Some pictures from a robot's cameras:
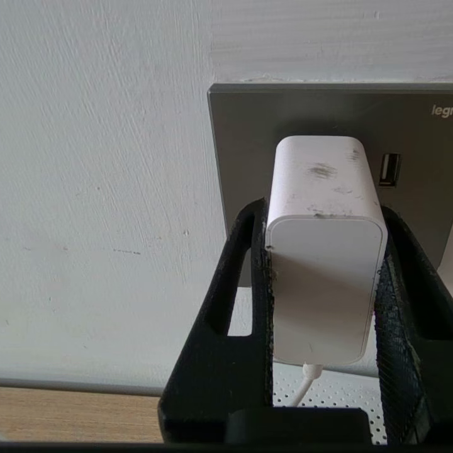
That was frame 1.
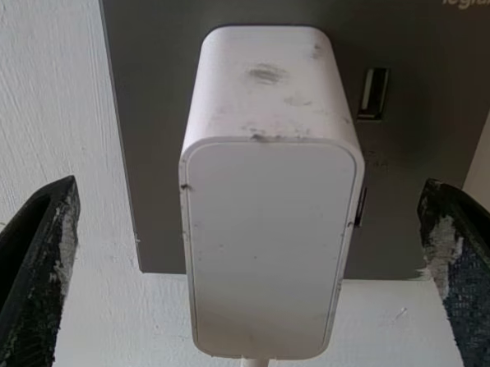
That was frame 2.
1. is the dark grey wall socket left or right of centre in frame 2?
left
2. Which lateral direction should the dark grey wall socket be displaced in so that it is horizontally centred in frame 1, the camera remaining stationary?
left
